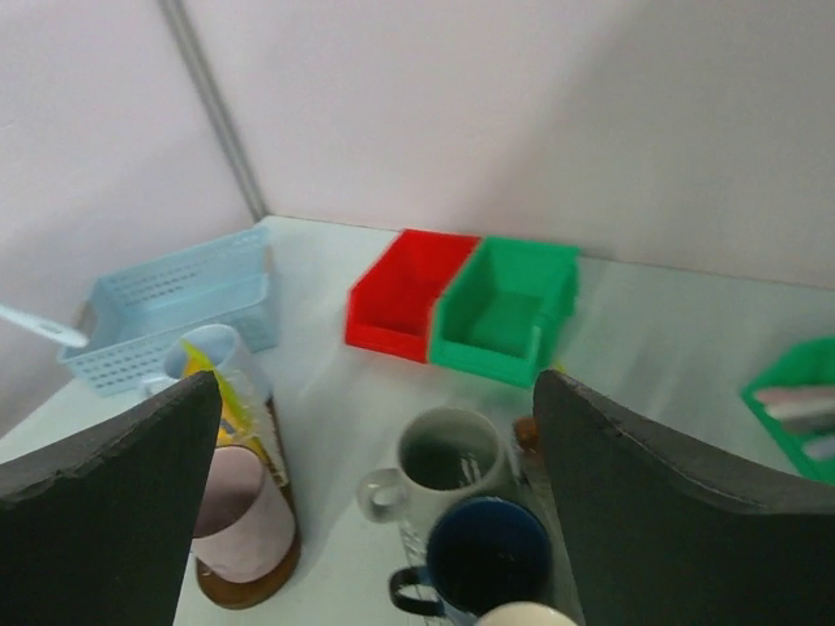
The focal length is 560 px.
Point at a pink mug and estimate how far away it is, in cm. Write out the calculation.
Location: (243, 535)
Edges: (231, 582), (262, 463)
Apparent size = sqrt((262 - 231)^2 + (582 - 463)^2) = 123 px
Physical size ≈ 10.0 cm
Depth = focal length * physical size / apparent size = 560 * 10.0 / 123 = 45.5 cm
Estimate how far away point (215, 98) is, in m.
0.98
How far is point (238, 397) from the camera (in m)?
0.54
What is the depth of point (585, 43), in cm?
60.2
